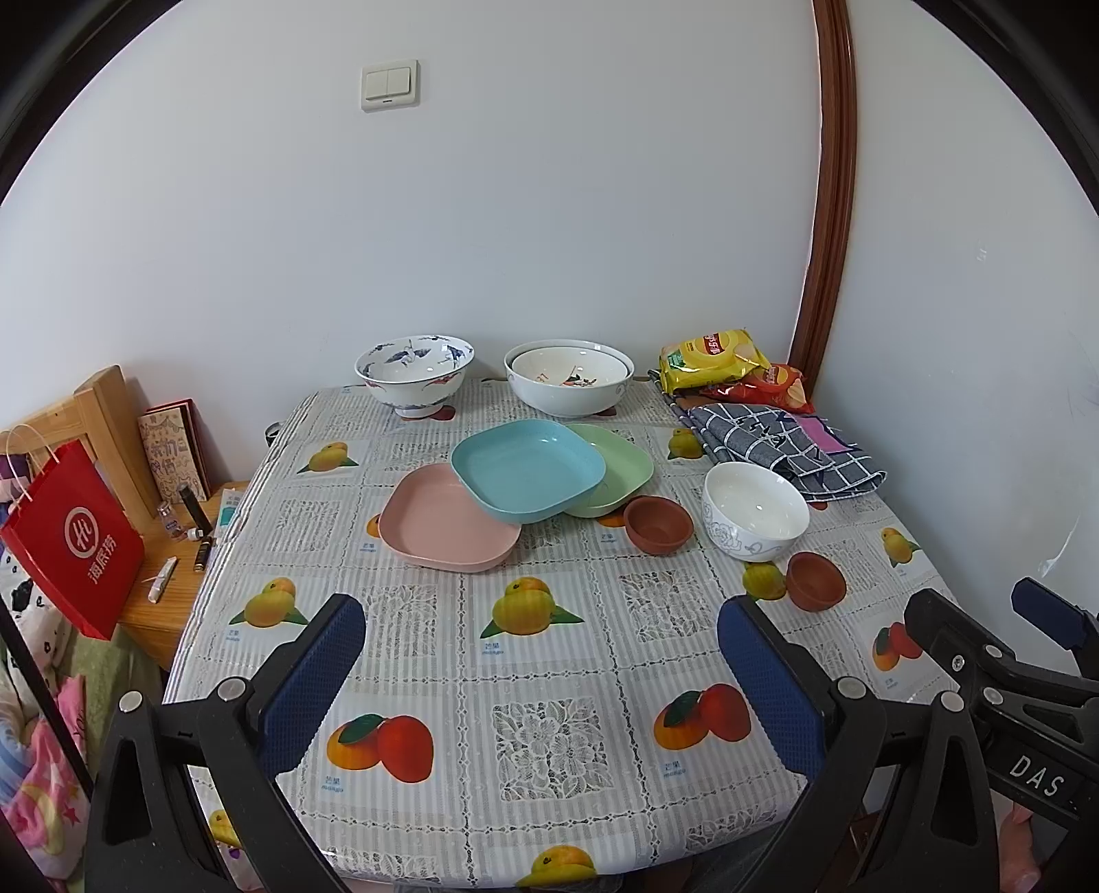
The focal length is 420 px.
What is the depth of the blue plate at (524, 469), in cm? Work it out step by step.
True size ≈ 13.3 cm
Opposite edges: (474, 497), (579, 436)
Size in pixels = √((579 − 474)² + (497 − 436)²) = 121 px
Distance = focal length × true size ÷ size in pixels = 420 × 13.3 ÷ 121 = 46.2 cm
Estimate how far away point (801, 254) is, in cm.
64.7
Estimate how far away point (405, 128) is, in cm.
45.9
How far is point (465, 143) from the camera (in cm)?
49.3
